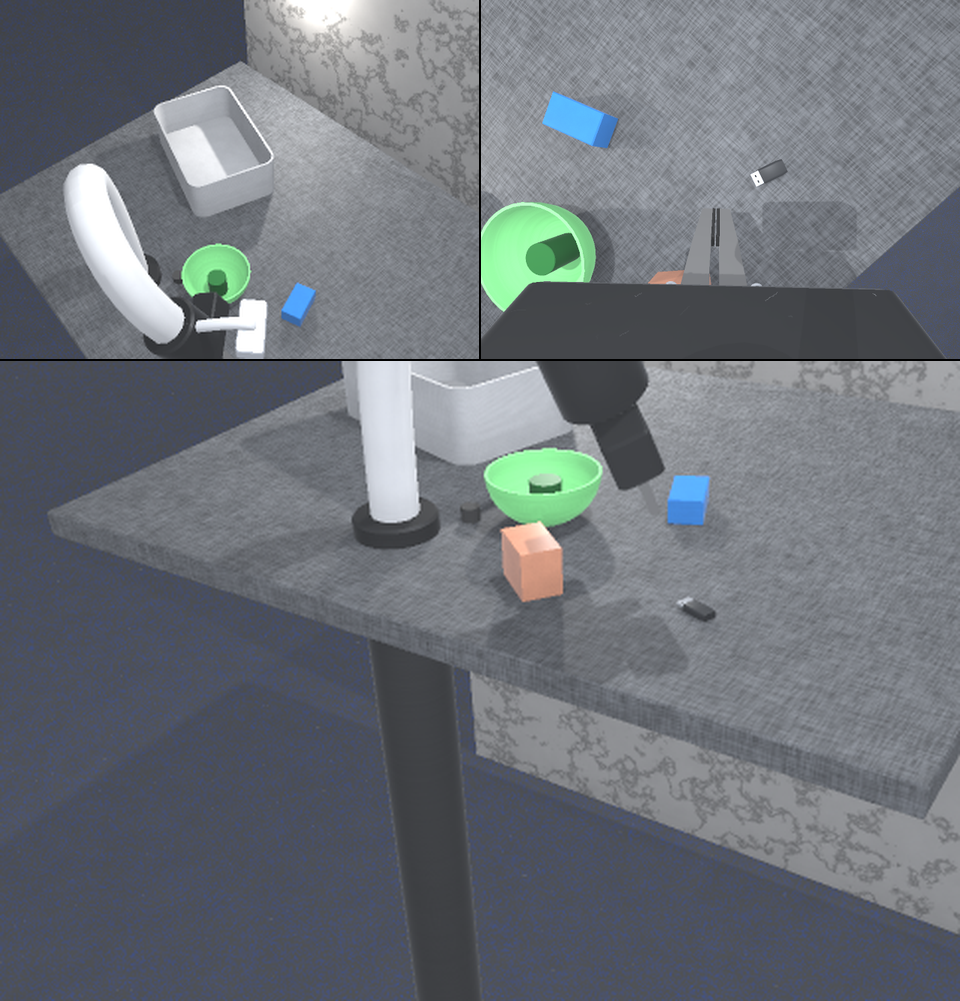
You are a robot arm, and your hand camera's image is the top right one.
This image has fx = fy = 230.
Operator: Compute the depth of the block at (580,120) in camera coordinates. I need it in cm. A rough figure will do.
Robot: About 24cm.
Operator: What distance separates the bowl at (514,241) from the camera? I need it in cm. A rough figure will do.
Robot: About 26cm.
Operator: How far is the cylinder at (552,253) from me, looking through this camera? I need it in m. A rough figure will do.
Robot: About 0.23m.
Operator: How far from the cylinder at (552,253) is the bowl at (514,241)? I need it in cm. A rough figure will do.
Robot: About 7cm.
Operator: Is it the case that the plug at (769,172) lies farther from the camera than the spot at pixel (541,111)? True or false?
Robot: False.
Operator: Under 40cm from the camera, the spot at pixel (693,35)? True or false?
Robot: True.
